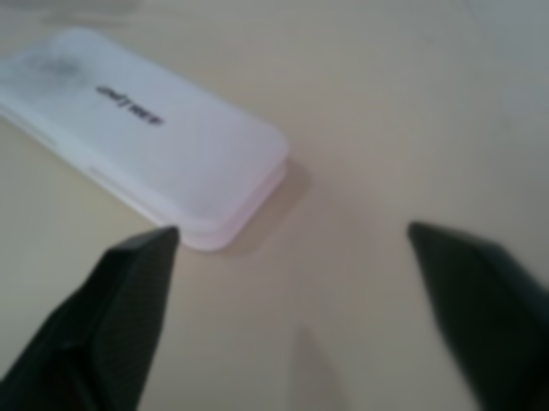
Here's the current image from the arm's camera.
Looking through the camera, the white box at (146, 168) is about 16.4cm away.
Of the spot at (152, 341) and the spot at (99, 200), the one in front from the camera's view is the spot at (152, 341).
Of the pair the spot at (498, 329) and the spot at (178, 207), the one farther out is the spot at (178, 207).
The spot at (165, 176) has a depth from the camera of 16.2cm.
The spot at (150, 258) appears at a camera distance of 8.0cm.
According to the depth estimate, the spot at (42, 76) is 19.3cm from the camera.
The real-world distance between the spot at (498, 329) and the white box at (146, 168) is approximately 14.9cm.
